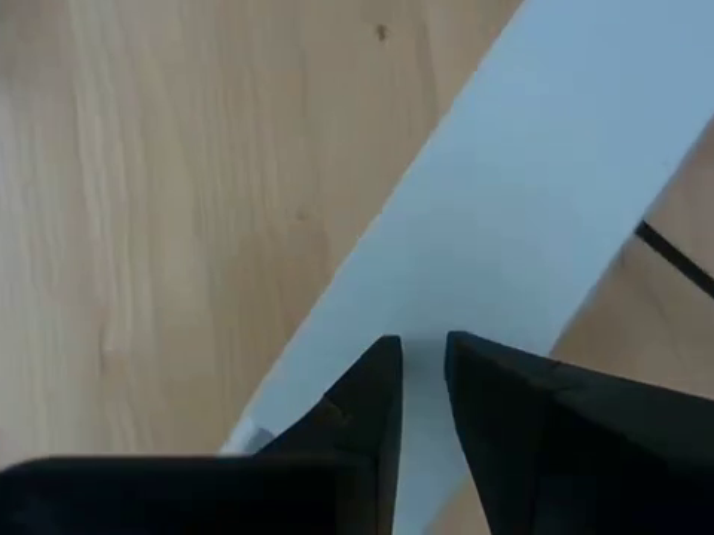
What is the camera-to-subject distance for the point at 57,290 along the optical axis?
0.174 metres

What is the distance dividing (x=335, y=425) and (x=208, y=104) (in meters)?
0.138

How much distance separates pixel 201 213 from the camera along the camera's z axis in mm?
167

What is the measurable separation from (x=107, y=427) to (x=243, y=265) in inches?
2.91

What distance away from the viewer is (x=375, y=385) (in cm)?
7.6

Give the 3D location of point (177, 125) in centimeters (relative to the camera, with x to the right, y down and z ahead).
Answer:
(-6.1, -4.9, 16.9)

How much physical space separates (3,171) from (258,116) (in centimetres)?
9.5

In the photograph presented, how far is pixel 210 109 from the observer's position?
0.167 meters

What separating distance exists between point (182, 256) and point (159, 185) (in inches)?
1.02

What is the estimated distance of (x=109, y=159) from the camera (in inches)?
6.78

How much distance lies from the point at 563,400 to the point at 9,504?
0.183 feet

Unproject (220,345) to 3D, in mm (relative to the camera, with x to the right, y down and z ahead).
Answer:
(-46, 26, 165)

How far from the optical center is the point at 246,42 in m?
0.165

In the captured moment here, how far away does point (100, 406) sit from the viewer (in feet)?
0.560

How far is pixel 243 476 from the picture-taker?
35 millimetres

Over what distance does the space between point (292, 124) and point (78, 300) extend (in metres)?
0.097

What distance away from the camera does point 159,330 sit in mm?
168

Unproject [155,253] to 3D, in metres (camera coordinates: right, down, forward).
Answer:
(-0.069, -0.005, 0.169)
